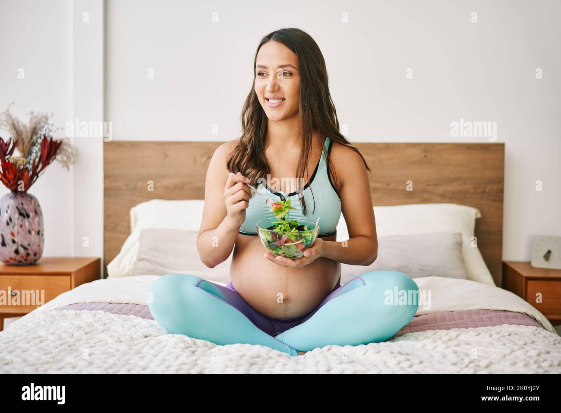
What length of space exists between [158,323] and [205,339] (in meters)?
0.14

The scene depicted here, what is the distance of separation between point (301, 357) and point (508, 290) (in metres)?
1.87

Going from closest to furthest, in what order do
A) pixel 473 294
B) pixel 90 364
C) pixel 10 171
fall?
pixel 90 364 → pixel 473 294 → pixel 10 171

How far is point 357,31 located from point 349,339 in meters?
1.95

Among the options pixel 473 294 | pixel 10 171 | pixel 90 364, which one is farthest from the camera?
pixel 10 171

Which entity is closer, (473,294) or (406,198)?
(473,294)

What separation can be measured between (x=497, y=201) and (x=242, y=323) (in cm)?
193

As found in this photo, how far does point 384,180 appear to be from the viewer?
2.71 m

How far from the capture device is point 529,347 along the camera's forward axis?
125 cm

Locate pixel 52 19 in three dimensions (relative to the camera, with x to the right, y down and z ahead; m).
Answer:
(-1.33, -1.09, 2.75)

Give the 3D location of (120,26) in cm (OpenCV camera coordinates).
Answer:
(-92, -104, 274)

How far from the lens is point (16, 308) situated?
7.73ft

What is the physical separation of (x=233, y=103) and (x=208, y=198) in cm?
134

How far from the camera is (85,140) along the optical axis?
2.75m

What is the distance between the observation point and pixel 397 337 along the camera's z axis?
1.44 m

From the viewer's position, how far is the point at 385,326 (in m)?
1.32

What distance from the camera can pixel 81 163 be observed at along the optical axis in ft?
9.09

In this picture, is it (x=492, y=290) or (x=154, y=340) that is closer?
(x=154, y=340)

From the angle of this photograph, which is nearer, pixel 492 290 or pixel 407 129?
pixel 492 290

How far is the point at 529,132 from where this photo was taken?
270cm

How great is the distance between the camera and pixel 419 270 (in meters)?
2.21

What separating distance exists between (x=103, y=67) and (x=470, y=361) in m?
2.45

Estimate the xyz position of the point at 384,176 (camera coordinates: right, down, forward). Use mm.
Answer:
(592, -172, 2705)
